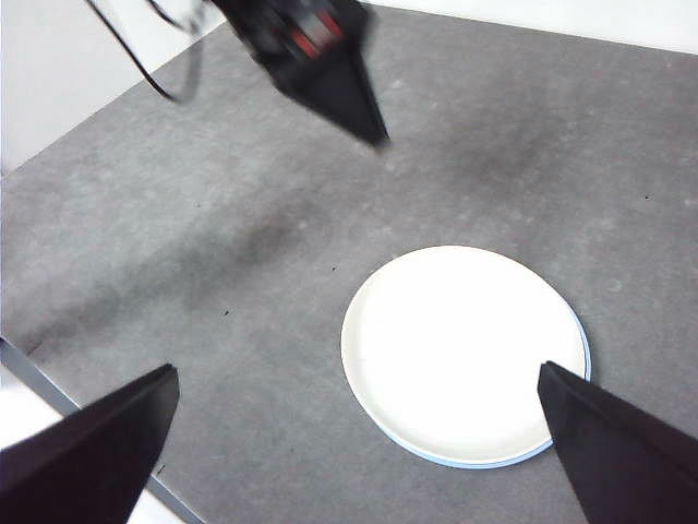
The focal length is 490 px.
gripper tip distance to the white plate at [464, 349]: 34 cm.
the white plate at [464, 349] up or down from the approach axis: Down.
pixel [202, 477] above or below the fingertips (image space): Below.
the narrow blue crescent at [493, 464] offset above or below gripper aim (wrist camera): 20 cm down.
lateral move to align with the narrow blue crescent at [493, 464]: 10 cm right.
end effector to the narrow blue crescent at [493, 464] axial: 19 cm.
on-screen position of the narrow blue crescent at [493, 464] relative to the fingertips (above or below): Below.
